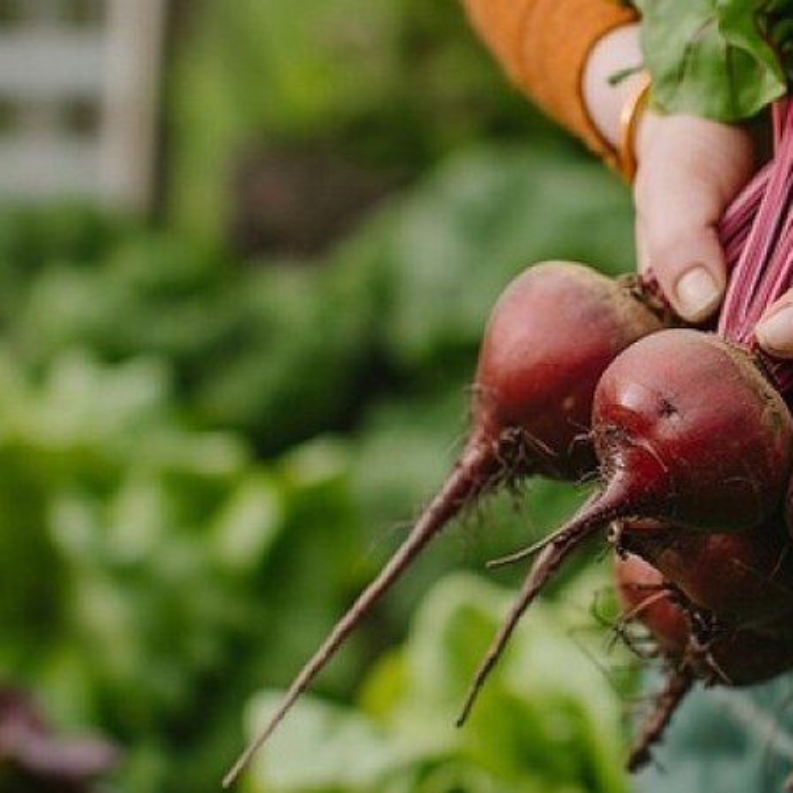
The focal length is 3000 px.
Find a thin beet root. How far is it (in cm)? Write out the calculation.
Position in the image: (514, 415)
Endpoints: (228, 783), (620, 278)
Size in the image = √((620 − 228)² + (783 − 278)²) = 639 px
Physical size ≈ 21.6 cm
Distance from the camera = focal length × physical size / size in the image = 3000 × 21.6 / 639 = 101.4 cm
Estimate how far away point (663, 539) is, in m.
0.972
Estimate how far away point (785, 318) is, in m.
0.954
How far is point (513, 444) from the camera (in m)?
1.032
